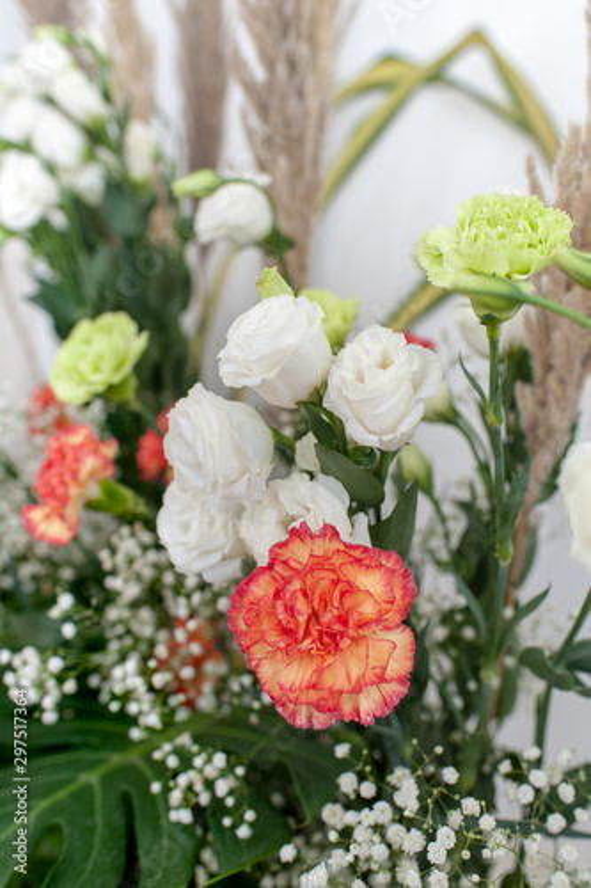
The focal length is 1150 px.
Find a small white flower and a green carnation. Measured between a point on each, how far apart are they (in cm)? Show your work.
Small white flower: at (382, 388), depth ≈ 42.8 cm
Green carnation: at (494, 240), depth ≈ 40.5 cm
Difference in the image plane ≈ 6.3 cm
Depth difference = 42.8 - 40.5 = 2.3 cm
Total distance = √(difference in the image plane² + depth difference²) = √(6.3² + 2.3²) = 6.7 cm
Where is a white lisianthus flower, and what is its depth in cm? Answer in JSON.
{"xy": [297, 510], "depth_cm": 45.3}
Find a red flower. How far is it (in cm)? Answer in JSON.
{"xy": [327, 627], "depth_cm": 41.8}
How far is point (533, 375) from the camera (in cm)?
54.7
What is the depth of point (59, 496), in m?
0.596
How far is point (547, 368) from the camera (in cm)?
53.5
